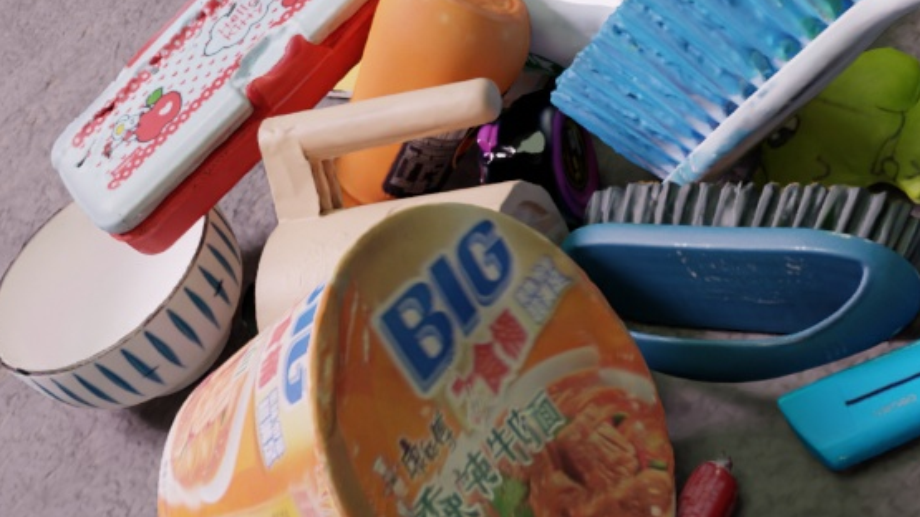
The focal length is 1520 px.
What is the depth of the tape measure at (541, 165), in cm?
64.0
